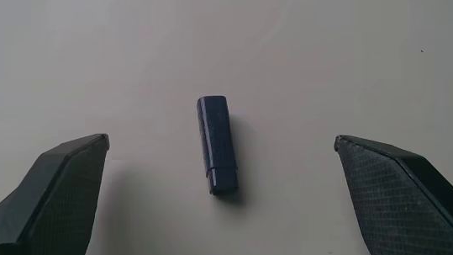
distance from camera to the cap:
4.2 in
the cap length:
1.3 in
